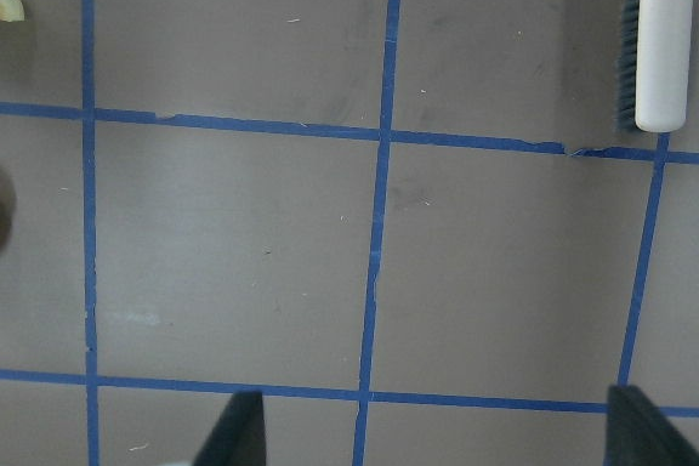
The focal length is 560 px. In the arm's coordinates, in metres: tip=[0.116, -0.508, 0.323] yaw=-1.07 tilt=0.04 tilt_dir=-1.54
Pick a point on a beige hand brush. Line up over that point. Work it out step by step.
Beige hand brush: at (664, 15)
Spot straight below the gripper: (393, 219)
Error right in the image ≈ 0.197 m
Error up in the image ≈ 0.154 m
Image right, in the arm's axes = (cos(yaw), sin(yaw)) = (cos(-1.07), sin(-1.07)) = (0.480, -0.877)
Image up, in the arm's axes = (-sin(yaw), cos(yaw)) = (0.877, 0.480)
Move = error right × image right + error up × image up = 0.197 × (0.480, -0.877) + 0.154 × (0.877, 0.480) = (0.230, -0.099) m
Goal = tip + move = (0.116, -0.508) + (0.230, -0.099) = (0.346, -0.607) m
Length of the move = √(0.230² + (-0.099)²) = 0.250 m
Lined up already (within 0.02 m)? 0.250 ≥ 0.02, so no
